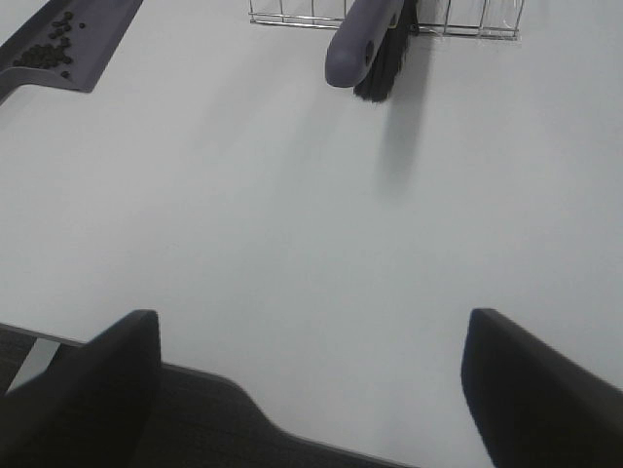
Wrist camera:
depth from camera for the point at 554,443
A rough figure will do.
3 in
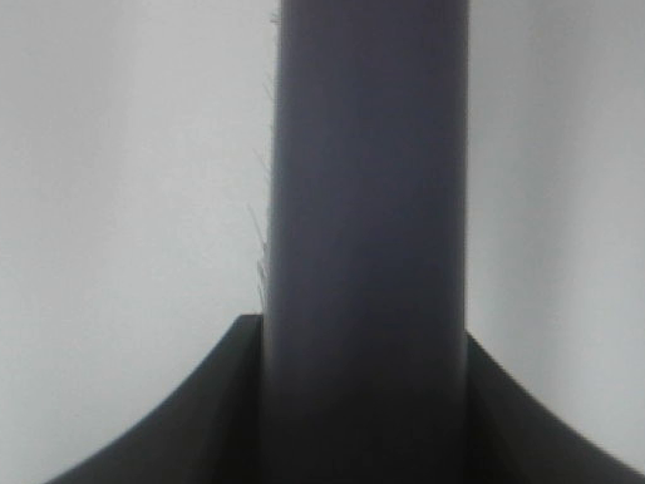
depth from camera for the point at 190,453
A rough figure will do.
3 in
